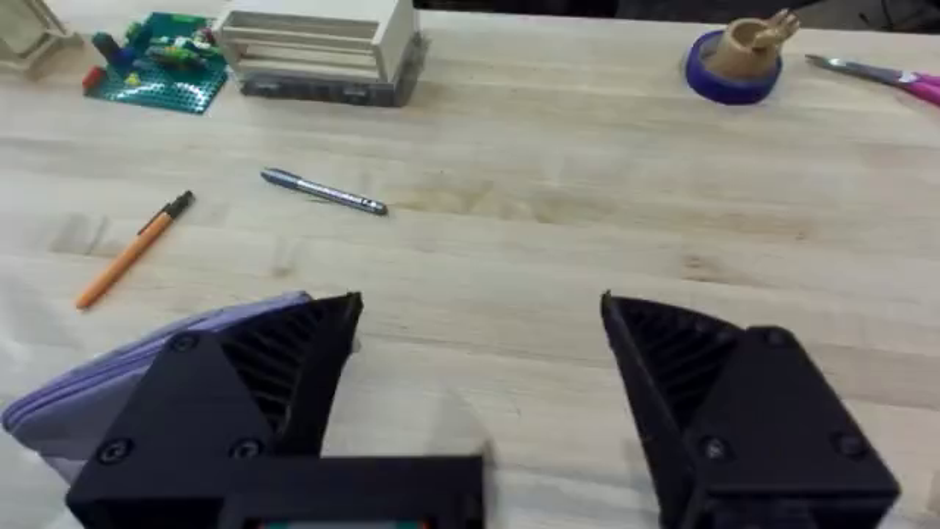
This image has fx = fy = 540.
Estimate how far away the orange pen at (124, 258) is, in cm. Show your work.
Actual span ≈ 14.6 cm
Edge pixels: (77, 307), (189, 192)
Span in the image = √((189 - 77)² + (307 - 192)²) = 161 px
Depth = focal length × actual span / span in the image = 540 × 14.6 / 161 = 49.0 cm
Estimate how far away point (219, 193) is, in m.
0.557
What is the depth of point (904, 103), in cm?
56.4
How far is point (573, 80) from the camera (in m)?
0.612
